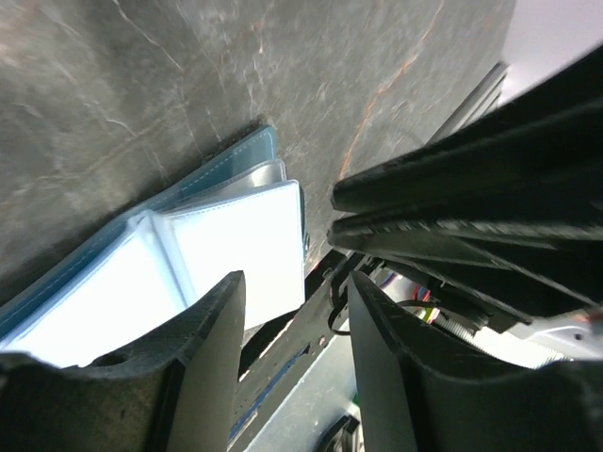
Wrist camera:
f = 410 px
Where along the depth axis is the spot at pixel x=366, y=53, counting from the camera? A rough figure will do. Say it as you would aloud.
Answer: Twenty-five centimetres
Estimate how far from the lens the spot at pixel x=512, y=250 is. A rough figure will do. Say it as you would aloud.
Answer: Twelve centimetres
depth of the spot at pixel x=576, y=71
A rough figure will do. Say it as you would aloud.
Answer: Ten centimetres
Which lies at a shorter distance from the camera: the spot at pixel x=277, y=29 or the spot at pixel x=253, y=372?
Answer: The spot at pixel x=277, y=29
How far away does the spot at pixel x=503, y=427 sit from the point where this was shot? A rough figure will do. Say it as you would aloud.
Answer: Four centimetres
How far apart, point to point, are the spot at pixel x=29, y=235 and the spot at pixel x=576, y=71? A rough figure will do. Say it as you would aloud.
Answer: Seventeen centimetres
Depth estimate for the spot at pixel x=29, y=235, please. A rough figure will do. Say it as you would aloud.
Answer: Fourteen centimetres
